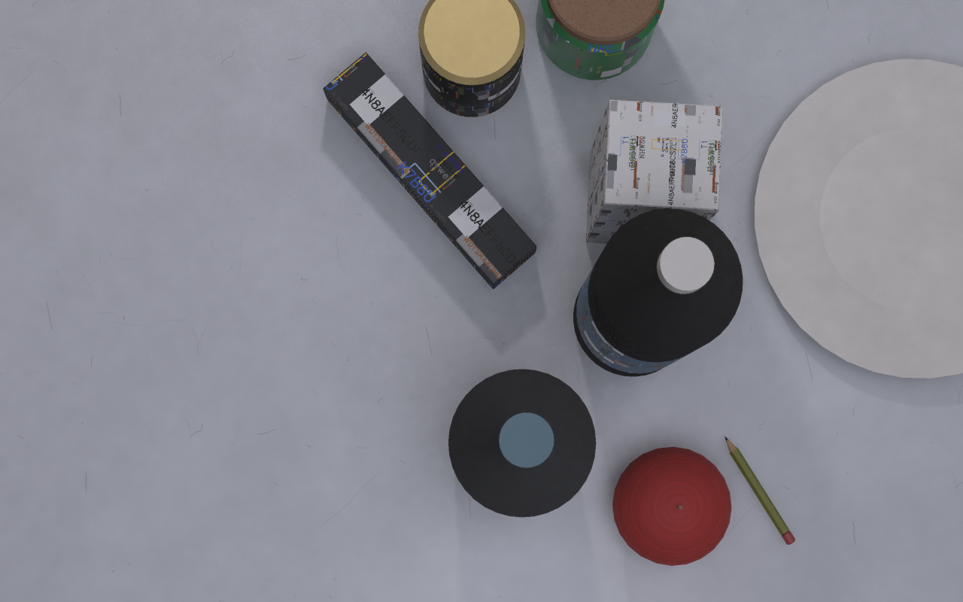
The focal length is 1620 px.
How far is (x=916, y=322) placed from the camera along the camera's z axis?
1199mm

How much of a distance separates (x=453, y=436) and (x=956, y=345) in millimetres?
437

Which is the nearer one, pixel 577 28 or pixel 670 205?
pixel 670 205

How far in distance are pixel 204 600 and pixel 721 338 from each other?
426 millimetres

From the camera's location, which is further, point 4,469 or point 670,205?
point 4,469

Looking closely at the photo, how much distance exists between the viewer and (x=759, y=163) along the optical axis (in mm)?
1218

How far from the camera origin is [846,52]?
48.33 inches

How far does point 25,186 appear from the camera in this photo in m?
1.213

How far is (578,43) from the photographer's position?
113.7 cm

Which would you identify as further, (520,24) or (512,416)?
(520,24)

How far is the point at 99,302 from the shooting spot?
1204 millimetres

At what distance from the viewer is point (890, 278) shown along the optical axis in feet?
3.954

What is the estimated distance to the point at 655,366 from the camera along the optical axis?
1084 mm

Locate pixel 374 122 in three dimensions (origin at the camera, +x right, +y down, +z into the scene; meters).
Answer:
(-0.078, -0.130, 1.181)

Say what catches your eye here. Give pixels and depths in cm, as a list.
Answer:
- pencil (760, 493): 118.5 cm

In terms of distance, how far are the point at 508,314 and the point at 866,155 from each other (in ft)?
0.965

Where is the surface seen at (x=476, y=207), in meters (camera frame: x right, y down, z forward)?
(-0.004, -0.068, 1.174)

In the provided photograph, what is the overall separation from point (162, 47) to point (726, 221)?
0.445 meters
